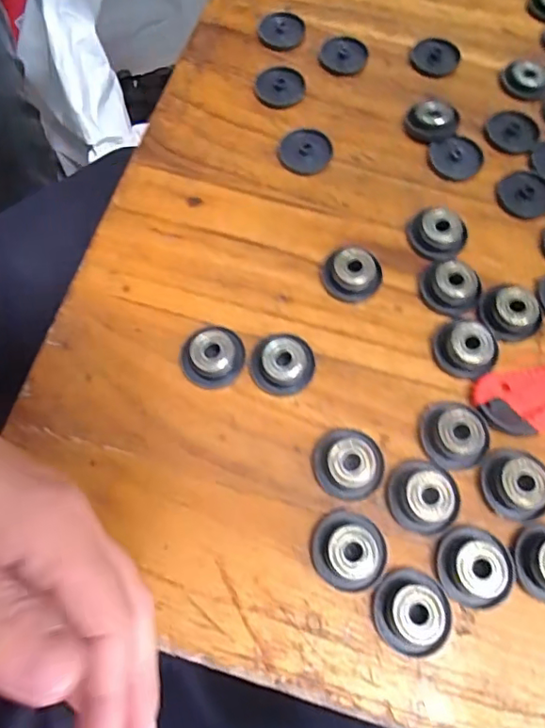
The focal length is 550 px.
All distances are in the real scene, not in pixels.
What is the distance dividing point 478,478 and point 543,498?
2.8 centimetres

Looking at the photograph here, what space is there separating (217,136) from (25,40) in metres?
0.564

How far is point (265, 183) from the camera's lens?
1.043ft

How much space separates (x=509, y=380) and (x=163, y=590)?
0.635 feet

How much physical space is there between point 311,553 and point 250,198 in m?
0.194

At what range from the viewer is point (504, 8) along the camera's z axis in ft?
1.206

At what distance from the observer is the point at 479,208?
1.040 feet

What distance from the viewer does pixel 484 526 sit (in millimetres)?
264

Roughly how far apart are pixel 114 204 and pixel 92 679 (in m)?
0.236

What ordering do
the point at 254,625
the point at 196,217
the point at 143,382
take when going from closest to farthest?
the point at 254,625 < the point at 143,382 < the point at 196,217

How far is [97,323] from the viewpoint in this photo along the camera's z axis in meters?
0.291

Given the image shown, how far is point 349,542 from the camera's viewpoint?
0.251 metres

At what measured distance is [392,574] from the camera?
0.258 m

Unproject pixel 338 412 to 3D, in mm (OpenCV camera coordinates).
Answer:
(33, 24, 279)

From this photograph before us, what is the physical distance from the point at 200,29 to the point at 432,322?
258mm

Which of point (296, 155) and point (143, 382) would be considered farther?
point (296, 155)

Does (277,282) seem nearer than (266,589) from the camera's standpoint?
No

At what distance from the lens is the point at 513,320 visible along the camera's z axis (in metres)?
0.283

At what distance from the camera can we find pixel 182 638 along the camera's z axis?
0.250m

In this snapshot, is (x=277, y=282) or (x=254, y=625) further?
(x=277, y=282)

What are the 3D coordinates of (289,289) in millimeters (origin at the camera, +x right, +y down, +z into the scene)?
(9, -42, 300)

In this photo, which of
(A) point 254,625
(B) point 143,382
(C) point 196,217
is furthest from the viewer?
(C) point 196,217

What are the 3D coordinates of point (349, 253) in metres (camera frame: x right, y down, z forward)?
(0.042, -0.060, 0.291)
